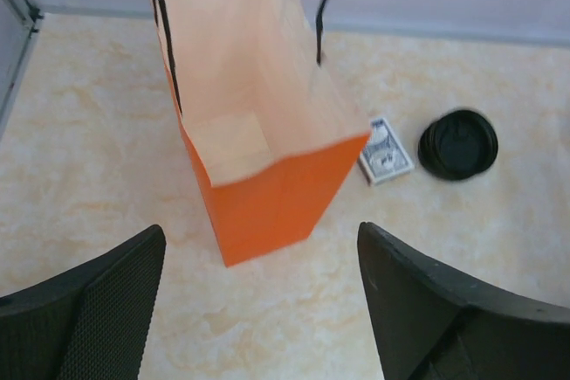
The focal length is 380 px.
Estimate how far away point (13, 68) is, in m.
0.585
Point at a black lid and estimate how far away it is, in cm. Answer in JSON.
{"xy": [459, 145], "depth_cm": 50.3}
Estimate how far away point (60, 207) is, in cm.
48.7
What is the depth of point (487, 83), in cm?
59.7
